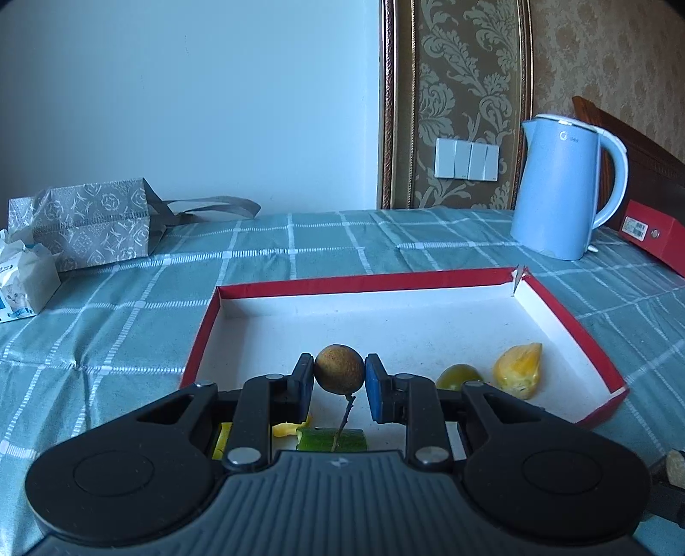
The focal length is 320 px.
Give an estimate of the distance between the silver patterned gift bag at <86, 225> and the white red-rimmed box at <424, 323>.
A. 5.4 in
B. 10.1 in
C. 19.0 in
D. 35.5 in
C

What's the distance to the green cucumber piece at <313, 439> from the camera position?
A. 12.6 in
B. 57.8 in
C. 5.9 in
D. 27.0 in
C

